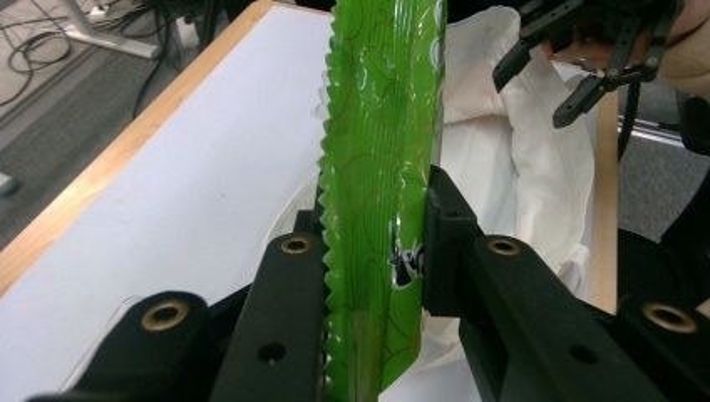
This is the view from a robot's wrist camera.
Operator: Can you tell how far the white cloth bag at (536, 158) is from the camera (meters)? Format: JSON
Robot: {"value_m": 0.364}
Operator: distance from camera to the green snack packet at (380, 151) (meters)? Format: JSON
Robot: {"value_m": 0.088}
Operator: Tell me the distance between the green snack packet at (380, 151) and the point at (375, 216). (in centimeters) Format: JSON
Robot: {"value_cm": 1.6}
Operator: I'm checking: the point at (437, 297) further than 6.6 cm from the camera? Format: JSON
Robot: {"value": true}
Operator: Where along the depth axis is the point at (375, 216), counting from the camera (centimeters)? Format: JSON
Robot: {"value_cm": 8.7}
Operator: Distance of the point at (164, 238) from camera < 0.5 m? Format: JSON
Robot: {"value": true}
